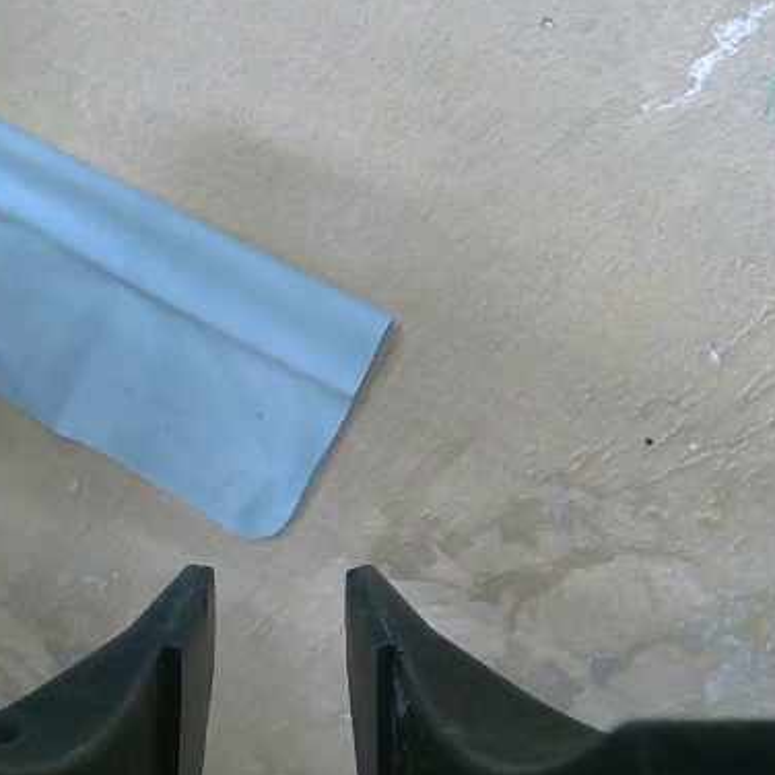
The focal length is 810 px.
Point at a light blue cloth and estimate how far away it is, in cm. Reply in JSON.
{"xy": [155, 341], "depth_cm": 20.9}
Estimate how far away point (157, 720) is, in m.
0.084
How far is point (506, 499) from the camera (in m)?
0.194
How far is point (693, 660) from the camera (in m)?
0.189
